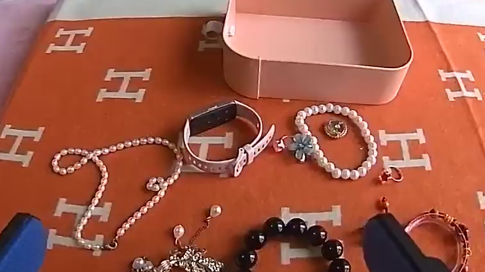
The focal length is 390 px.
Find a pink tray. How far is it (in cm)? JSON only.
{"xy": [298, 41], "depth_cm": 40.7}
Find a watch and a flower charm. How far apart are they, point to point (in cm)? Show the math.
Watch: at (228, 110), depth: about 33.0 cm
Flower charm: at (302, 144), depth: about 30.5 cm
Gap across the image: about 6.4 cm
Depth gap = 33.0 - 30.5 = 2.5 cm
Straight-line distance = sqrt(gap across the image^2 + depth gap^2) = sqrt(6.4^2 + 2.5^2) = 6.9 cm
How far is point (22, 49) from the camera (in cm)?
63.1
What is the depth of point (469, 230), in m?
0.25
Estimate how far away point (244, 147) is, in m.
0.30
